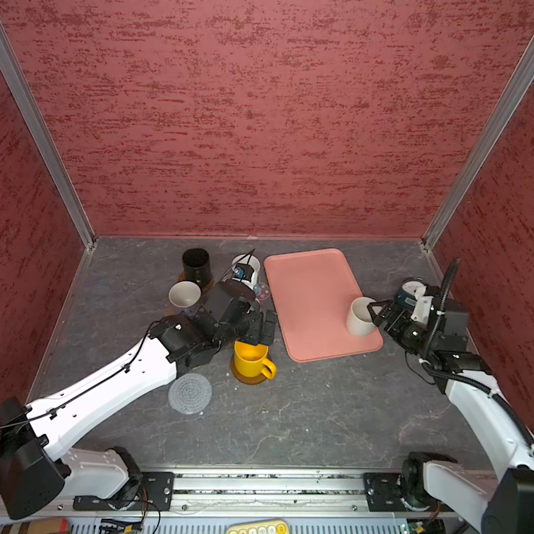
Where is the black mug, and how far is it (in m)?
(196, 261), 1.040 m
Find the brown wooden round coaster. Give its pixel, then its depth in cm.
(250, 380), 91.1 cm
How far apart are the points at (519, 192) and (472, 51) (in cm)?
35.0
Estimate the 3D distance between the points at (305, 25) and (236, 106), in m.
0.233
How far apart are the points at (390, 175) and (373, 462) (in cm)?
77.7
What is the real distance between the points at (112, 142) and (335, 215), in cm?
71.8
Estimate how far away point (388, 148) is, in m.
0.989
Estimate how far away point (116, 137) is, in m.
0.981
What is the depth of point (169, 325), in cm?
53.5
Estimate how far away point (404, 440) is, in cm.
83.1
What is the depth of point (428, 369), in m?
0.611
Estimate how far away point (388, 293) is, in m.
1.098
